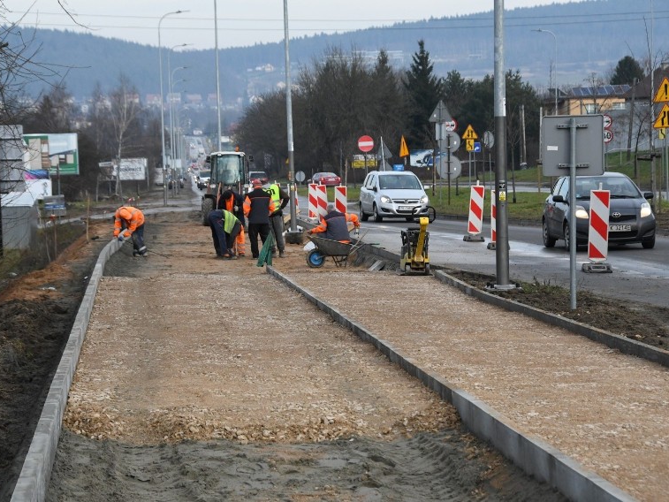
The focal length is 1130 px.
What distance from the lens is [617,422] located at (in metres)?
7.50

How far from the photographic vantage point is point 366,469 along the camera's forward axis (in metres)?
7.19

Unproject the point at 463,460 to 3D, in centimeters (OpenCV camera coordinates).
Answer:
(82, 133, 723)

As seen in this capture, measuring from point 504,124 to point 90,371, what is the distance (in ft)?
25.4

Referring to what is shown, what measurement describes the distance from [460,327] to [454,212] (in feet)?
91.5

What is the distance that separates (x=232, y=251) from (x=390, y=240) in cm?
409

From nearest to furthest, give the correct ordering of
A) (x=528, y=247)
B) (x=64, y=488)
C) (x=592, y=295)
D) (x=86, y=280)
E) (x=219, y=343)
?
(x=64, y=488) → (x=219, y=343) → (x=592, y=295) → (x=86, y=280) → (x=528, y=247)

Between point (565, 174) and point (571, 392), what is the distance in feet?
17.4

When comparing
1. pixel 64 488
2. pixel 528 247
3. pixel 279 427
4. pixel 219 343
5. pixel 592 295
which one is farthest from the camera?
pixel 528 247

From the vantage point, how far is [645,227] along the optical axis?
75.4ft

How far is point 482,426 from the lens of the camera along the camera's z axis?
24.7ft

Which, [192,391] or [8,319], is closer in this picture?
[192,391]

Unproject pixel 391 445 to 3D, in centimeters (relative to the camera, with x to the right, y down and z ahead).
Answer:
(39, 133, 776)

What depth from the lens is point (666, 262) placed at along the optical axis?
66.9ft

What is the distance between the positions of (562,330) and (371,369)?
3.04 metres

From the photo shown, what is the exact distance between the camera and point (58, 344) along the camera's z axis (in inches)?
543

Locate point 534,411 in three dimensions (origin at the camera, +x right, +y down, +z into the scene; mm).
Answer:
(1385, 1112, 7868)

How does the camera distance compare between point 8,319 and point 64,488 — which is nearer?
point 64,488

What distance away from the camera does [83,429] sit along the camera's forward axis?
323 inches

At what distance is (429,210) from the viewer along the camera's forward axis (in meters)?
38.5

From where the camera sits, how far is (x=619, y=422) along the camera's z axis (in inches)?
295

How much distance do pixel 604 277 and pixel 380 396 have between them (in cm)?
978

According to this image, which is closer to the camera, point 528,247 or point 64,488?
point 64,488
